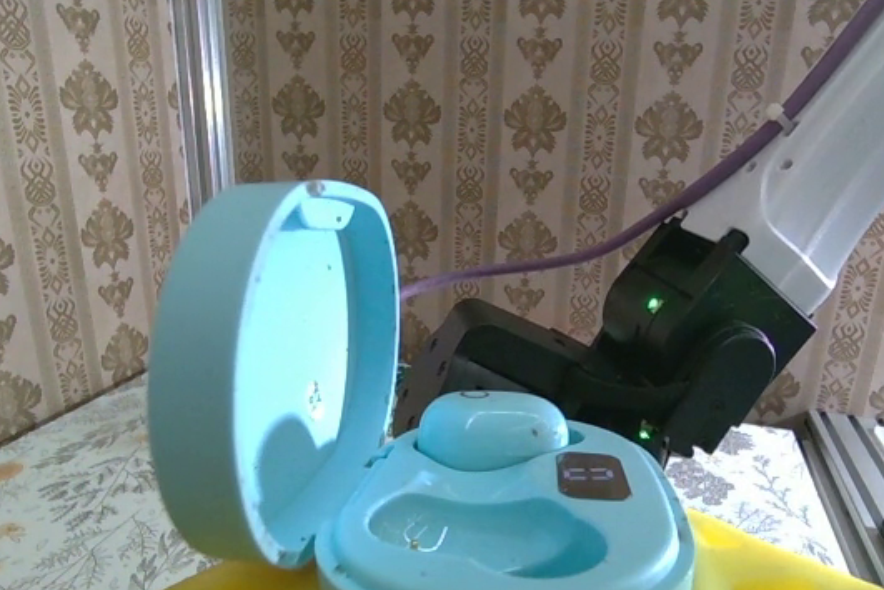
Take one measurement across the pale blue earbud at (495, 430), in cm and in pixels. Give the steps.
Physical size ≈ 2.0 cm
Opposite edges: (420, 430), (566, 430)
Apparent size = 566 − 420 = 146 px
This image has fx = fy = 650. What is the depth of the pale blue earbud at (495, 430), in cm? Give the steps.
Distance from the camera = focal length × physical size / apparent size = 650 × 2.0 / 146 = 8.9 cm
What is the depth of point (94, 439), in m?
0.59
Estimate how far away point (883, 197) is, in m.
0.28
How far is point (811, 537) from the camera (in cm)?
50.2
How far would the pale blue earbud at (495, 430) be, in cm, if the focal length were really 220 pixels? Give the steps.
Distance from the camera = focal length × physical size / apparent size = 220 × 2.0 / 146 = 3.0 cm
